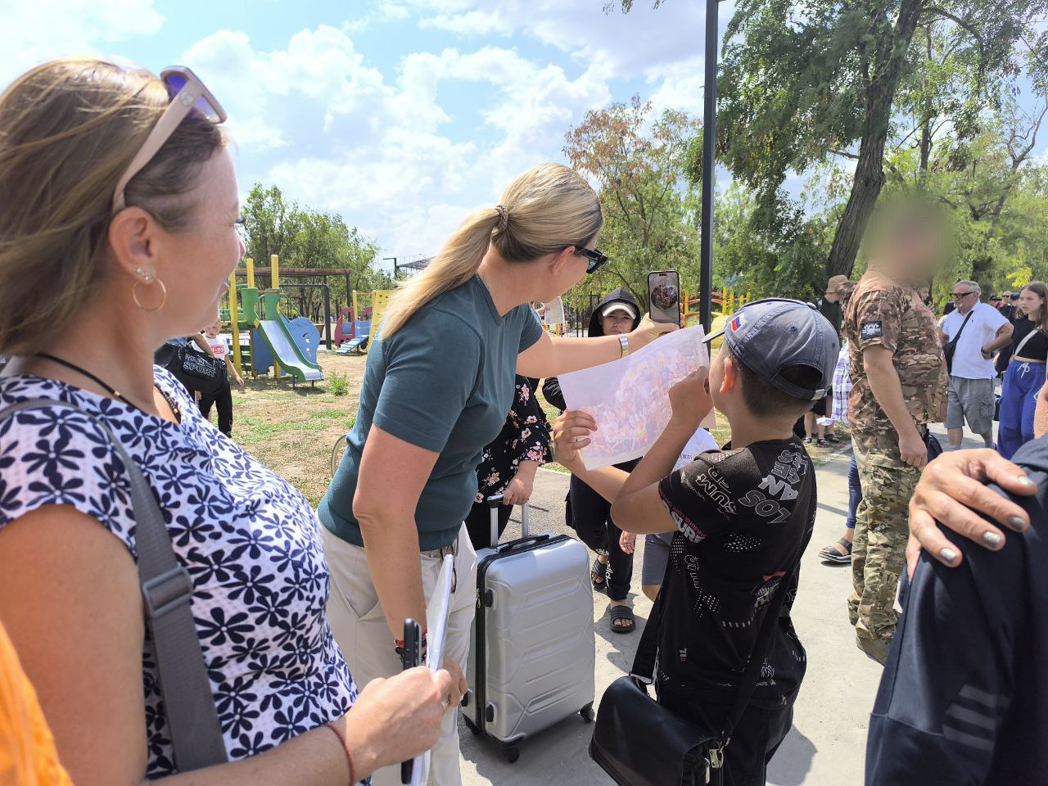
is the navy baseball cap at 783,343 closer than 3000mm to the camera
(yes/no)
yes
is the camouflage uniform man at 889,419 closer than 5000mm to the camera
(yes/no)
yes
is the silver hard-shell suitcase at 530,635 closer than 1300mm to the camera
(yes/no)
no
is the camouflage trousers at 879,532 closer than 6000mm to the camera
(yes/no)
yes
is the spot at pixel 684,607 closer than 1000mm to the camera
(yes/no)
no
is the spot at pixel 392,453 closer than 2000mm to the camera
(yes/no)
yes
